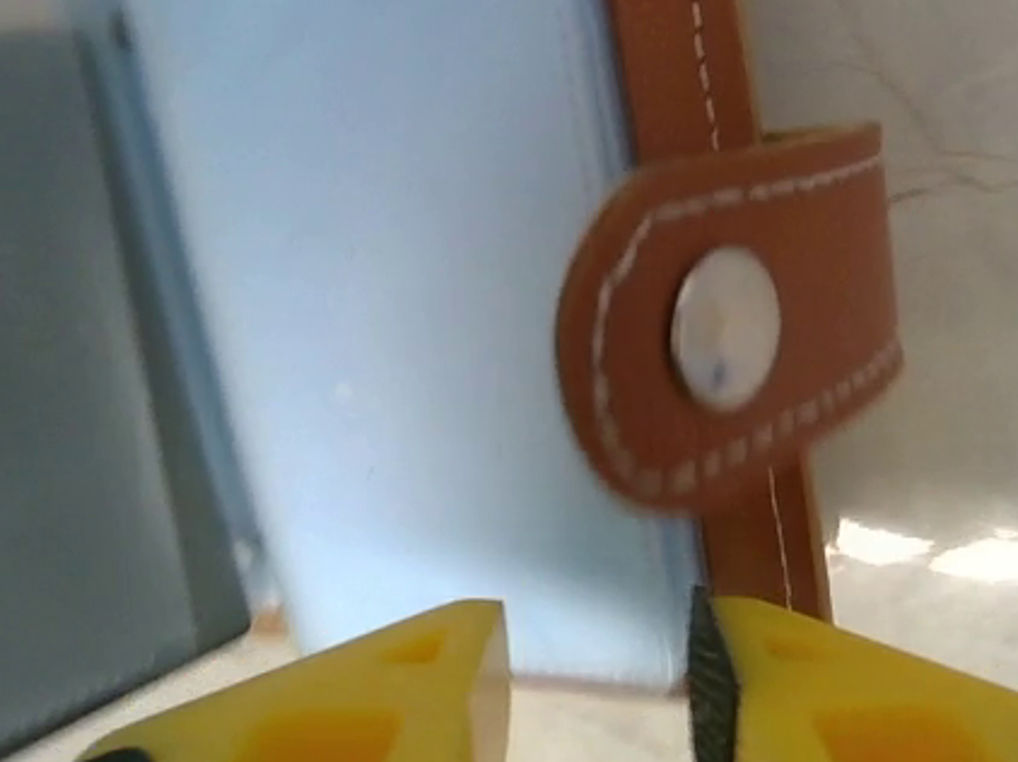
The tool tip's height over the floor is 3.2 centimeters.
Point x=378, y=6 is 2.1 centimeters above the floor.
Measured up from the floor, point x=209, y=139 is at 1.7 centimeters.
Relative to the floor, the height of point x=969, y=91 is 0.0 centimeters.
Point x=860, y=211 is 1.7 centimeters above the floor.
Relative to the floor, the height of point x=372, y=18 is 2.1 centimeters.
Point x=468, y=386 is 2.2 centimeters above the floor.
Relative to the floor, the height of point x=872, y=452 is 0.0 centimeters.
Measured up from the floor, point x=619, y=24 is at 2.3 centimeters.
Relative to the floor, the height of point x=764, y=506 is 2.2 centimeters.
